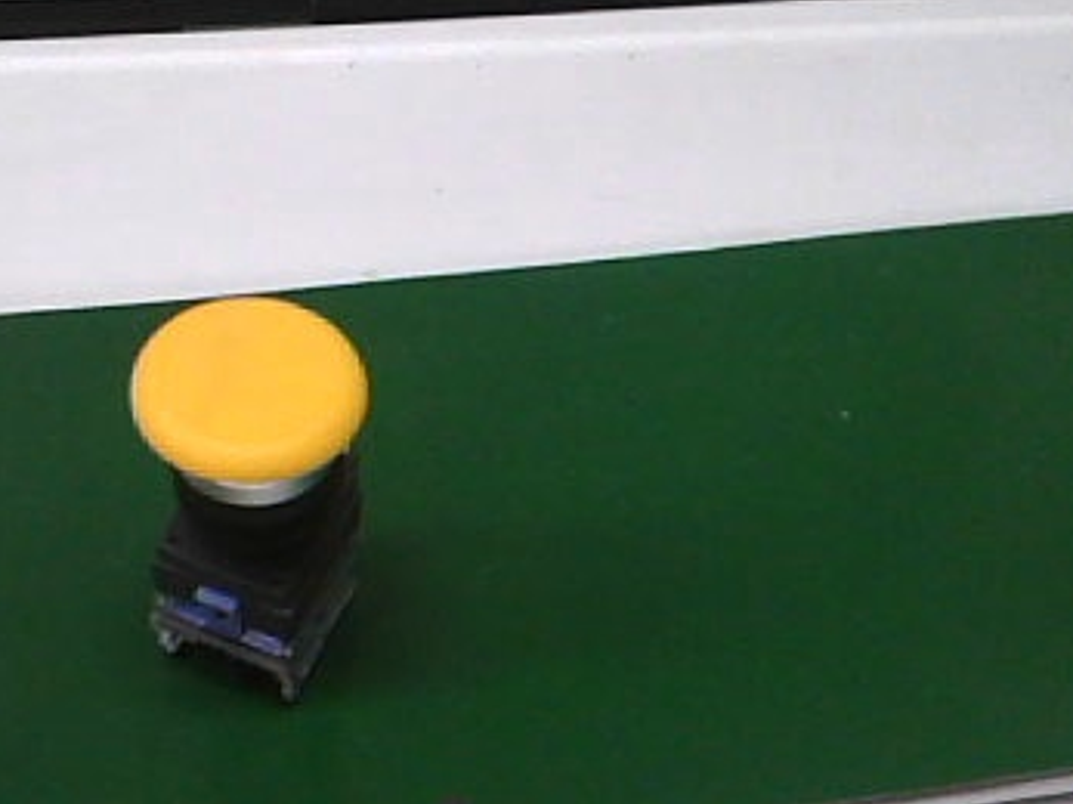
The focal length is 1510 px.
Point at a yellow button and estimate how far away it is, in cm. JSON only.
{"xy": [252, 394], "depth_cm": 23.8}
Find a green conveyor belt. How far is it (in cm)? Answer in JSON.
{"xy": [808, 521], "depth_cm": 33.2}
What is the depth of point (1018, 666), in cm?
31.5
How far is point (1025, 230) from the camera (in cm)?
38.4
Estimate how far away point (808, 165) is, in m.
0.498
